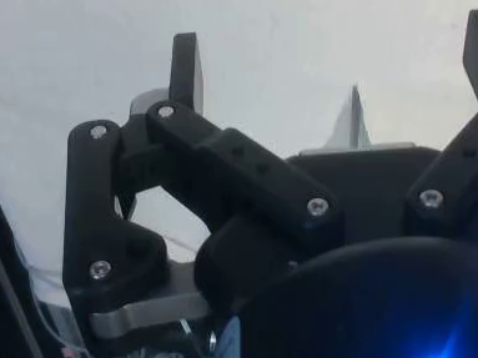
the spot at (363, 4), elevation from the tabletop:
0.0 inches.
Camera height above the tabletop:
20.7 inches.
